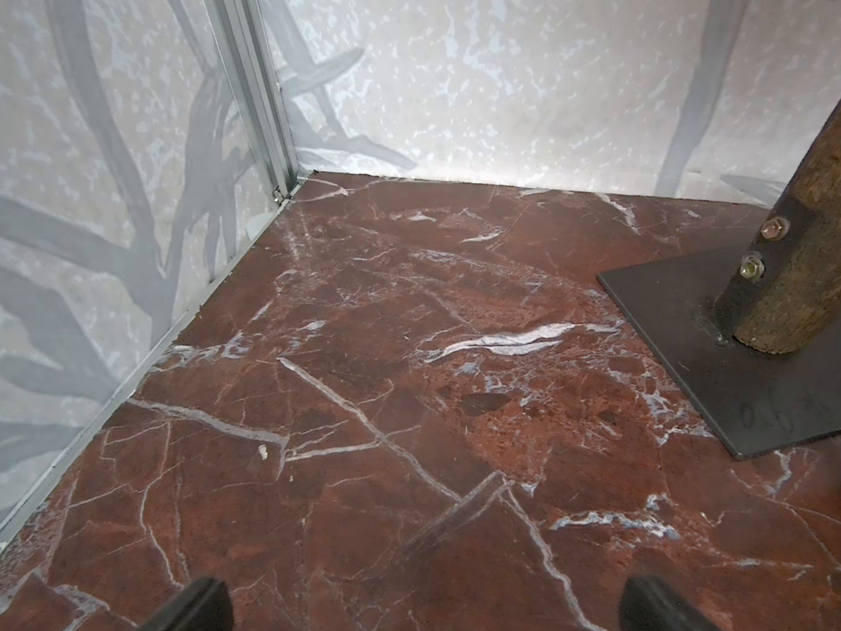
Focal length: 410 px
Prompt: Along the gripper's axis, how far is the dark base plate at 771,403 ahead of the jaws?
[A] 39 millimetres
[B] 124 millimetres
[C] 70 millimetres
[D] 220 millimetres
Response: [B] 124 millimetres

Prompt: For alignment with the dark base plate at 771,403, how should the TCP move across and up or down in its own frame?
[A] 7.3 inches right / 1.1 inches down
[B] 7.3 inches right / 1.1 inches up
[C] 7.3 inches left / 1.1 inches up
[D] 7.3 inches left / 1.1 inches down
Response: [A] 7.3 inches right / 1.1 inches down

